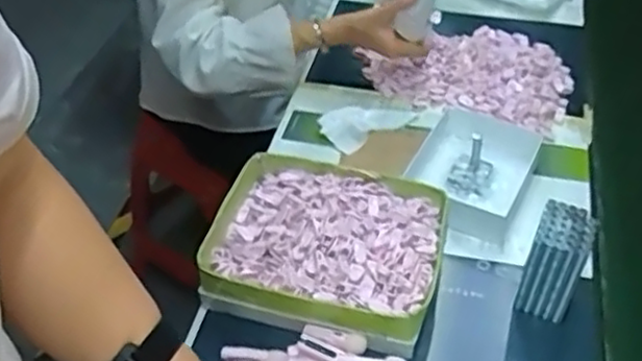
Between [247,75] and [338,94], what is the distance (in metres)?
0.133

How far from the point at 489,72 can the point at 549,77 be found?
0.268ft

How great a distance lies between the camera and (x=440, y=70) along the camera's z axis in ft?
3.354

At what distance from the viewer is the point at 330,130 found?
0.937 metres

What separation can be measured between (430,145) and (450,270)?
0.192 metres

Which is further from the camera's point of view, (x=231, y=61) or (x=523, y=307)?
(x=231, y=61)

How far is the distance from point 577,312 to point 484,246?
12.1cm

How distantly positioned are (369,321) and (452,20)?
613mm

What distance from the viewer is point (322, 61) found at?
1.046m

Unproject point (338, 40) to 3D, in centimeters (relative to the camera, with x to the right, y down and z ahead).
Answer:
(2.4, -19.6, 99.4)

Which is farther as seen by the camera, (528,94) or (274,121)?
(274,121)

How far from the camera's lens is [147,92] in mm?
1234

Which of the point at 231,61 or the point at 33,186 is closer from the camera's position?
the point at 33,186

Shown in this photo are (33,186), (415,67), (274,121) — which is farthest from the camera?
(274,121)

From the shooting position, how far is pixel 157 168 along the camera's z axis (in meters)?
1.424

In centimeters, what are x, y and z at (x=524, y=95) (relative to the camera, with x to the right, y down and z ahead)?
(27.5, -11.5, 95.6)

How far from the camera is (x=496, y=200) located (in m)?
0.821

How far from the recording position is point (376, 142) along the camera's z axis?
92.8cm

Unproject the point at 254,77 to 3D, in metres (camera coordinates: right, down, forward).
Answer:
(-0.093, -0.144, 1.003)

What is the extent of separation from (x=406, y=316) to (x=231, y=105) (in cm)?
65.2

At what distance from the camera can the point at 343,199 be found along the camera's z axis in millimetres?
760

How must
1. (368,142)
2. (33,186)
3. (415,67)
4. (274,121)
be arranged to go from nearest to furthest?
(33,186) → (368,142) → (415,67) → (274,121)

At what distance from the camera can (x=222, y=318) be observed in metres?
0.753
